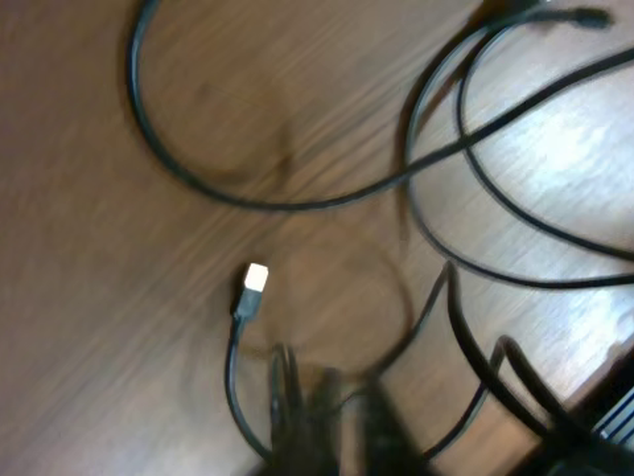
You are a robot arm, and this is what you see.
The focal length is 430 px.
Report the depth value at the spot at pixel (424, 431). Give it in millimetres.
Maybe 336 mm.
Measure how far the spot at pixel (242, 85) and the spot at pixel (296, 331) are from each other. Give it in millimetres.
My estimate is 153 mm.
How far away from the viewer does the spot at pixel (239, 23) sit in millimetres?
The depth is 225 mm.
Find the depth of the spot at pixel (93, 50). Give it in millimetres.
Looks like 214 mm.
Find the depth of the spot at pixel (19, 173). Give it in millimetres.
It's 221 mm away.
